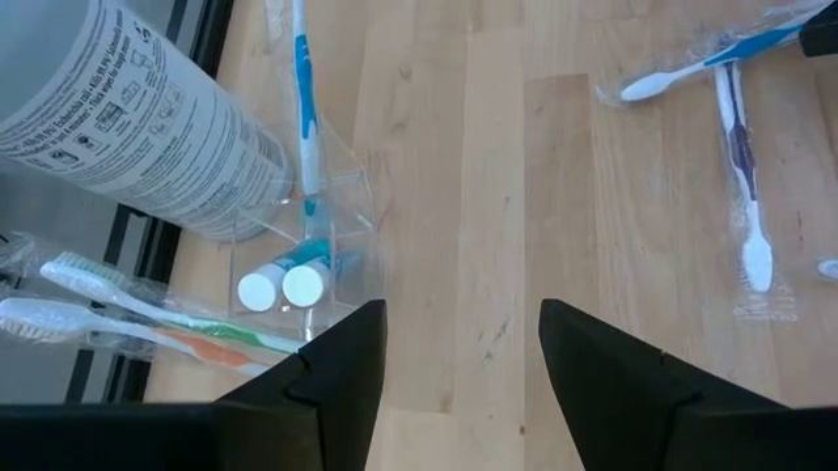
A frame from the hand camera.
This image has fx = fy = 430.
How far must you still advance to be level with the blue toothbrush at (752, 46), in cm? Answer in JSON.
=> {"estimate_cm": 21.6}
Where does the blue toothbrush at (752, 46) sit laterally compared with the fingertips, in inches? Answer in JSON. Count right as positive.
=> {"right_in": 8.4}
